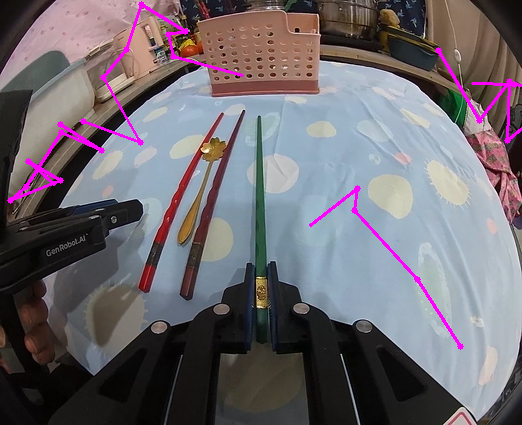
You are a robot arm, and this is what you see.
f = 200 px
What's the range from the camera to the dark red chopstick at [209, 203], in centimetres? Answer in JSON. {"value_cm": 16.0}
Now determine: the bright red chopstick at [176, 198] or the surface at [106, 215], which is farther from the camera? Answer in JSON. {"value": "bright red chopstick at [176, 198]"}
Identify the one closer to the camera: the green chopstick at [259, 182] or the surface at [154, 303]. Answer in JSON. {"value": "surface at [154, 303]"}
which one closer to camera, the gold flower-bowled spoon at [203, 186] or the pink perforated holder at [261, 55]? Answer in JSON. {"value": "gold flower-bowled spoon"}
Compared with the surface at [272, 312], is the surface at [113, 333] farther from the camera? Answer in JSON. {"value": true}
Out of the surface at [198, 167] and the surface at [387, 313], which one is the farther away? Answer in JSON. {"value": "surface at [198, 167]"}
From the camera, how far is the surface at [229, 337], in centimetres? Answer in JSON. {"value_cm": 6.4}
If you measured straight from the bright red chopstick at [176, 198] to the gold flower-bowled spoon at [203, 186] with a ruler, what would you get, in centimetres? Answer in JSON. {"value_cm": 2.6}
